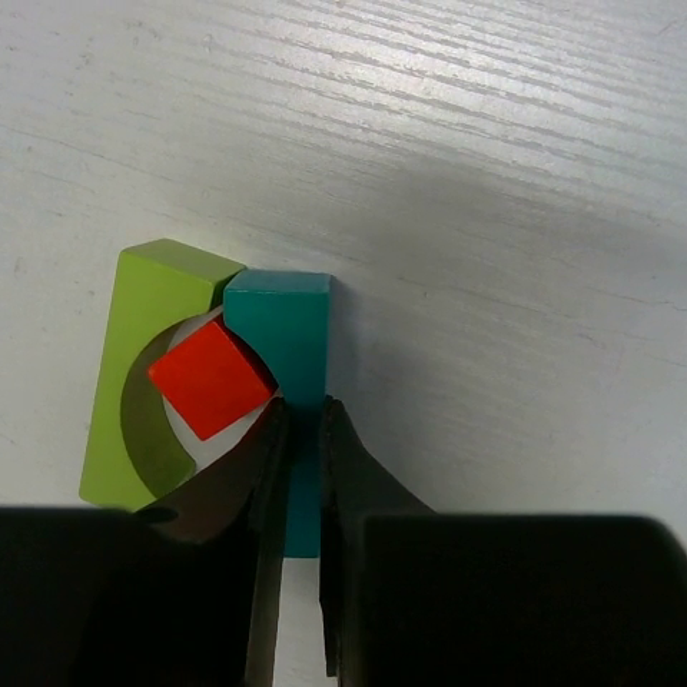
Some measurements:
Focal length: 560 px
Q: Split the photo with one vertical cut so the teal arch block at (x=276, y=311) and the lime-green block at (x=171, y=282) land in different parts: is the lime-green block at (x=171, y=282) in the left or right part?
[A] left [B] right
A: A
Q: Is it accurate to tell a viewer of this photo that the teal arch block at (x=276, y=311) sits on the right side of the lime-green block at (x=171, y=282)?
[A] yes [B] no
A: A
